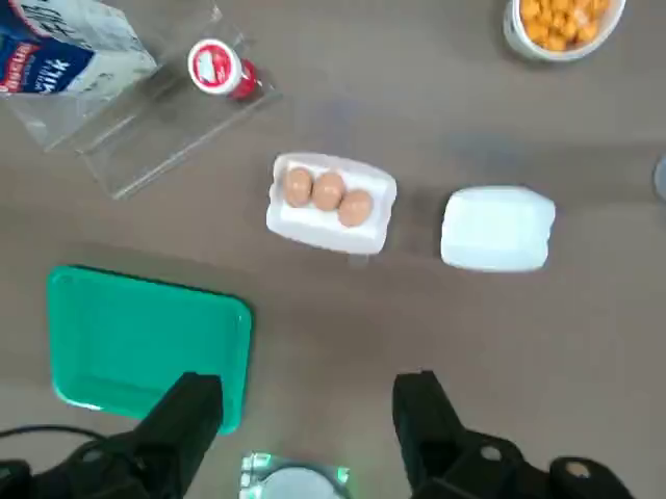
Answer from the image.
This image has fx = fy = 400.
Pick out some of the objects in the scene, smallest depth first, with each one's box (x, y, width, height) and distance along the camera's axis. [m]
- white plastic lid: [187, 38, 55, 57]; 0.457 m
- white snack bowl: [504, 0, 121, 62]; 0.472 m
- brown egg: [312, 172, 33, 39]; 0.550 m
- brown egg: [338, 189, 35, 39]; 0.555 m
- brown egg: [283, 167, 30, 41]; 0.557 m
- white snack bowl: [440, 186, 116, 86]; 0.559 m
- white egg tray: [266, 153, 130, 102]; 0.584 m
- clear plastic tray: [6, 0, 272, 199]; 0.593 m
- green plastic tray: [48, 266, 205, 168]; 0.694 m

